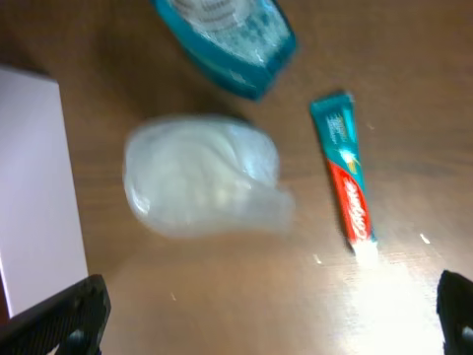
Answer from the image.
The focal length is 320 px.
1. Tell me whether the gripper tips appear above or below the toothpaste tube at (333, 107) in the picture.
below
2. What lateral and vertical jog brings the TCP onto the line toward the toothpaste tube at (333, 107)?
5.7 centimetres to the right, 1.4 centimetres up
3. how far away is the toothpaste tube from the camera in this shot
25.9 centimetres
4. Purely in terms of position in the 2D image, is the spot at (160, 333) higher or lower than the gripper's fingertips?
lower
